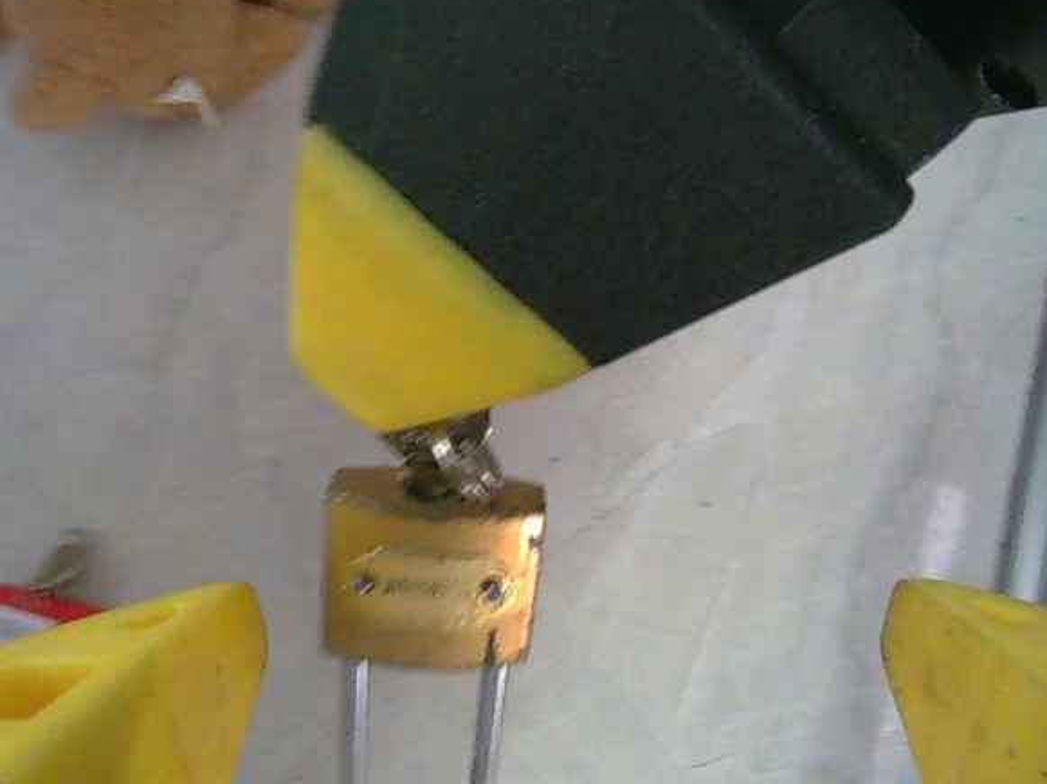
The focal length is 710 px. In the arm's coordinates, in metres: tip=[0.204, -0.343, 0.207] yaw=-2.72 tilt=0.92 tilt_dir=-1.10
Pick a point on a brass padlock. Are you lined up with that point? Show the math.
Brass padlock: at (429, 581)
Where the gripper would land if lowered vertically: (600, 674)
Offset right in the picture ~ -0.020 m
Offset up in the picture ~ 0.006 m
Picture right, in the arm's axes = (cos(yaw), sin(yaw)) = (cos(-2.72), sin(-2.72)) = (-0.912, -0.409)
Picture up, in the arm's axes = (-sin(yaw), cos(yaw)) = (0.409, -0.912)
Move = offset right * picture right + offset up * picture up = -0.020 * (-0.912, -0.409) + 0.006 * (0.409, -0.912) = (0.021, 0.003) m
Target = tip + move = (0.204, -0.343) + (0.021, 0.003) = (0.225, -0.340) m
Length of the move = sqrt(0.021**2 + 0.003**2) = 0.021 m
Lined up (within 0.02 m)? 0.021 >= 0.02, so no
